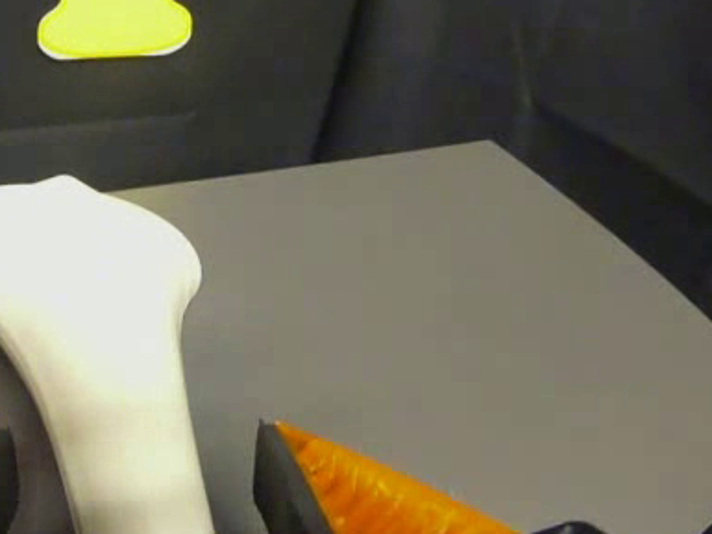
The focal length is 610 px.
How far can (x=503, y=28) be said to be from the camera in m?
0.662

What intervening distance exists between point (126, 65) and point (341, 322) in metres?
0.501

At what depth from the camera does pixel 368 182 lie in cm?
33.1

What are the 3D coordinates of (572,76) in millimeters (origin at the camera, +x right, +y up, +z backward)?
(264, 228, -636)

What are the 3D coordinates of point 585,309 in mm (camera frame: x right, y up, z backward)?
(119, -27, -293)

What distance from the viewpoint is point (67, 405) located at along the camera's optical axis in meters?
0.147

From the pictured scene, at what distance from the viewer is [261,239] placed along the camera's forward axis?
0.274m

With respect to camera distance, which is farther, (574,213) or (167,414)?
(574,213)

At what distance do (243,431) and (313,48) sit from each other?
0.673 m

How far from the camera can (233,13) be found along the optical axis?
635 mm

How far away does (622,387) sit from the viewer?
257 mm

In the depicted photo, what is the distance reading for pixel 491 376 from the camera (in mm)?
246

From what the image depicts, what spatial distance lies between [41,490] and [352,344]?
0.132m

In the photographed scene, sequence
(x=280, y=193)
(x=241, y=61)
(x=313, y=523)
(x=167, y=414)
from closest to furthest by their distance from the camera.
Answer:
(x=313, y=523), (x=167, y=414), (x=280, y=193), (x=241, y=61)

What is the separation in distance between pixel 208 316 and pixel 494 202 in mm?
192

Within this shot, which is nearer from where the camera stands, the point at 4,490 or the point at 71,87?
the point at 4,490

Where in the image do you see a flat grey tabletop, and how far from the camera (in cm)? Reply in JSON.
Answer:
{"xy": [478, 311], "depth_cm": 27.5}

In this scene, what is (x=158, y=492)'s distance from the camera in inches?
5.35
